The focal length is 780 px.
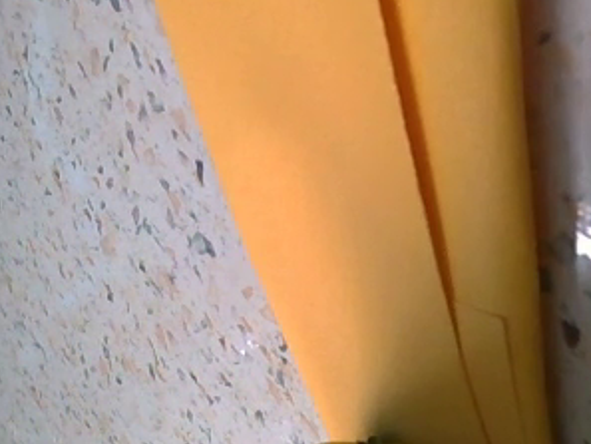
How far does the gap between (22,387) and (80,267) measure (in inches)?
3.50

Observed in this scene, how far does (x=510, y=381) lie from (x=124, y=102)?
7.7 centimetres

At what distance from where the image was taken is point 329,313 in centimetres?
9.0

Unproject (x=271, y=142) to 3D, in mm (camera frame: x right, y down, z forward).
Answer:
(-3, -9, 88)

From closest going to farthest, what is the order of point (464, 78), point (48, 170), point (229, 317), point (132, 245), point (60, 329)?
point (464, 78), point (229, 317), point (132, 245), point (48, 170), point (60, 329)

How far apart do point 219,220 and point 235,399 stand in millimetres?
31

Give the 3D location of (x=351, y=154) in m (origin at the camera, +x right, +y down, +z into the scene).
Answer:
(0.006, -0.007, 0.077)

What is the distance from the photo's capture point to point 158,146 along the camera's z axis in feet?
0.387

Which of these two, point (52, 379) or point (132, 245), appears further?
point (52, 379)

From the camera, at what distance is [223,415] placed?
0.129 meters

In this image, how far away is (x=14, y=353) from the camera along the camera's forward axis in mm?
229

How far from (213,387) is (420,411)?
5.3 cm

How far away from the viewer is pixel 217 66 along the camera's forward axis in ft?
0.301

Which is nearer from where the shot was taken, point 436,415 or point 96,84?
point 436,415

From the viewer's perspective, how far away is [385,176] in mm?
73

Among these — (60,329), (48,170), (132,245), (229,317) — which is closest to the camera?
(229,317)

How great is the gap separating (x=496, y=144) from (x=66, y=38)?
0.093 m

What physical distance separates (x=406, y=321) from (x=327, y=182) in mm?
17

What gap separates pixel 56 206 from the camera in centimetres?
16.2

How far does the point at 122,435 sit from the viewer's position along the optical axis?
0.174 metres

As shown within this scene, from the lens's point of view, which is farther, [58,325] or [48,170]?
[58,325]

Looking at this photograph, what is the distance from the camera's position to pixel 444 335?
7.5 centimetres

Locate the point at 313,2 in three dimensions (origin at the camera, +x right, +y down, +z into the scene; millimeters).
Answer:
(2, -21, 73)
